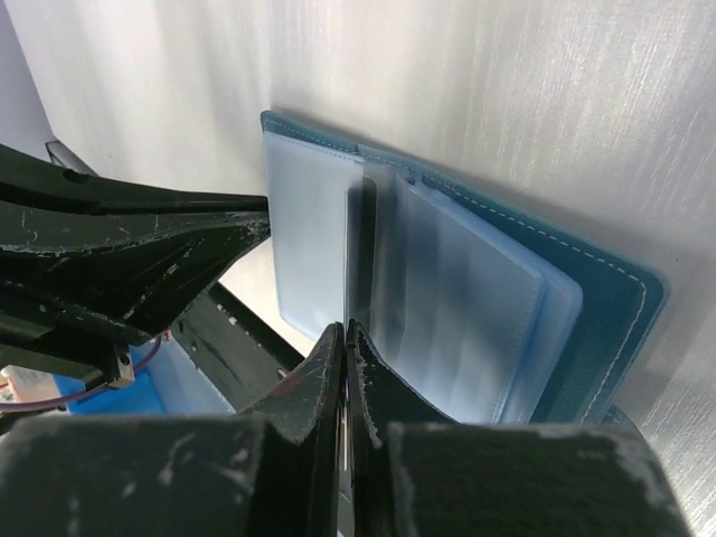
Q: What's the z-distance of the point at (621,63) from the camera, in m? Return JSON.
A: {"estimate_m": 0.090}
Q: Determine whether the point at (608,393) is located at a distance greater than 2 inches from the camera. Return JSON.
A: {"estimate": true}
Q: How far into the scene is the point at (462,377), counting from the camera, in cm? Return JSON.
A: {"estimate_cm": 15.0}
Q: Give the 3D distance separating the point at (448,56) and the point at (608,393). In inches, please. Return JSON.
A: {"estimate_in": 3.9}
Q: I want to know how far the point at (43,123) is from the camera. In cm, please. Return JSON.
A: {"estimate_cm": 60.7}
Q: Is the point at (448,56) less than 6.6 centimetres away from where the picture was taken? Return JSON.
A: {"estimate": false}
